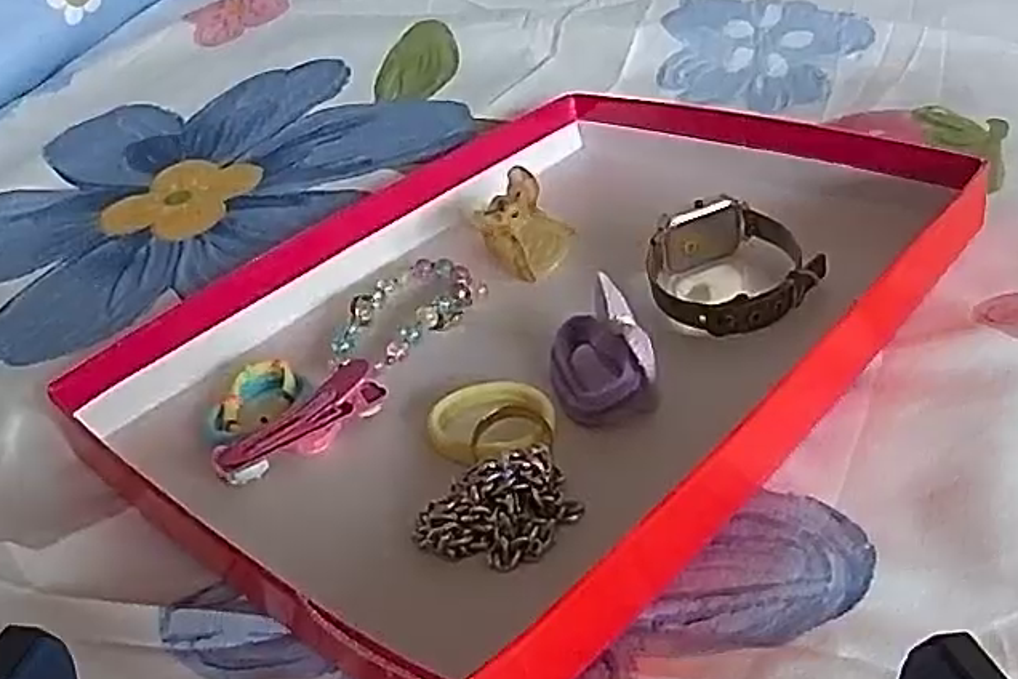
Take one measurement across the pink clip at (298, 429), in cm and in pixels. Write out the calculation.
Actual size ≈ 5.6 cm
Opposite edges: (224, 479), (372, 380)
Size in the image = sqrt((372 - 224)^2 + (479 - 380)^2) = 178 px
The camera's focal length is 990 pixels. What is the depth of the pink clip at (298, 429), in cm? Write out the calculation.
Distance from the camera = focal length * actual size / size in the image = 990 * 5.6 / 178 = 31.1 cm
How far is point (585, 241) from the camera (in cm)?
39.1
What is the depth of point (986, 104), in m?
0.40
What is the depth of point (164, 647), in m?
0.24
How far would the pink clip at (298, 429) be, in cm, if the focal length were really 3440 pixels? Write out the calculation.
Distance from the camera = focal length * actual size / size in the image = 3440 * 5.6 / 178 = 108.2 cm
